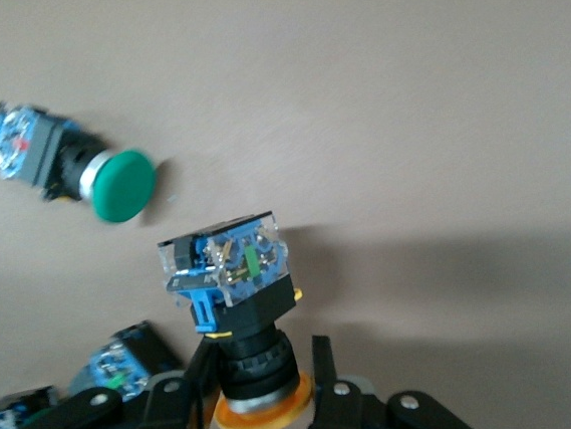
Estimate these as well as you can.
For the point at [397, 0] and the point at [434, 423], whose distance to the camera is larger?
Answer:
point at [397, 0]
